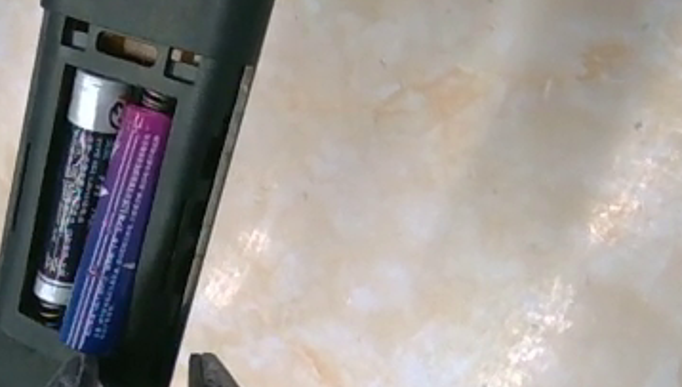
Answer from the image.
Estimate how far from the lens the point at (x=340, y=134) is. 32.1 cm.
Estimate how far from the lens the point at (x=223, y=94) is. 13.1 cm.
Estimate how far from the lens the point at (x=214, y=235) is. 34.6 cm.
Estimate how far from the lens the point at (x=416, y=269) is. 30.8 cm.
